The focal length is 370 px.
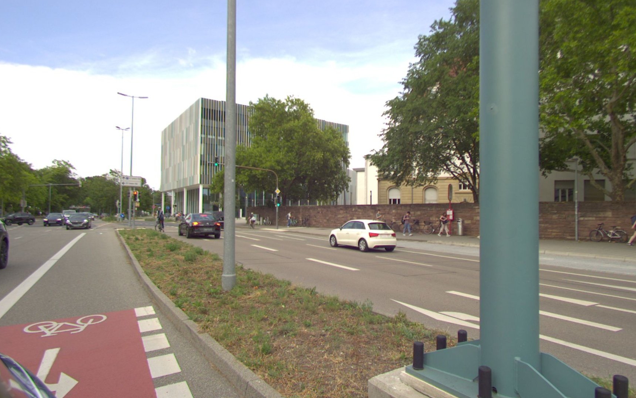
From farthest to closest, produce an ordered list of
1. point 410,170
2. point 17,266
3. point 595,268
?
point 410,170 > point 595,268 > point 17,266

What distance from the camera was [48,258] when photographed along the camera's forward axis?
12.1 m

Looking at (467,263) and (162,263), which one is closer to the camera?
(162,263)

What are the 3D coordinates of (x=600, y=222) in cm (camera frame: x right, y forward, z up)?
(1550, 1989, -125)

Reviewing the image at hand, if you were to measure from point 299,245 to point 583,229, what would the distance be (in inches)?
627

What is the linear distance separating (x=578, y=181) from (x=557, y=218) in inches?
395

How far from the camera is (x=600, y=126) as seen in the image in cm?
2594

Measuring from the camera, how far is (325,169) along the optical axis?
43.3m

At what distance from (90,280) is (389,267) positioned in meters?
7.75

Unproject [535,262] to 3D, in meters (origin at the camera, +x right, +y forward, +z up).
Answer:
(8.36, 13.98, -2.37)

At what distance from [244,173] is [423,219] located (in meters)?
20.8

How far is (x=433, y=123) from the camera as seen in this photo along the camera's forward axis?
71.7ft

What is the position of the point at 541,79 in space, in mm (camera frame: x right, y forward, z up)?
(1229, 2011, 639)

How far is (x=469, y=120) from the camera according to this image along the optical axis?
21442 mm

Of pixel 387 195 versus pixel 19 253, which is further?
pixel 387 195

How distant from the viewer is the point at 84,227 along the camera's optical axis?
34372 millimetres

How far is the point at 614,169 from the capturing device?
926 inches

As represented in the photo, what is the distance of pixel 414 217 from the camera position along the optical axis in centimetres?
2876

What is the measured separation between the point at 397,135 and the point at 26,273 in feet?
70.6

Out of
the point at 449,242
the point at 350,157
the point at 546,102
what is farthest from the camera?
the point at 350,157

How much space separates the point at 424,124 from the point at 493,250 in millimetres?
8376

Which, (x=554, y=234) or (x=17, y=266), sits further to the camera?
(x=554, y=234)

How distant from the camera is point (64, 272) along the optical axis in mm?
9034
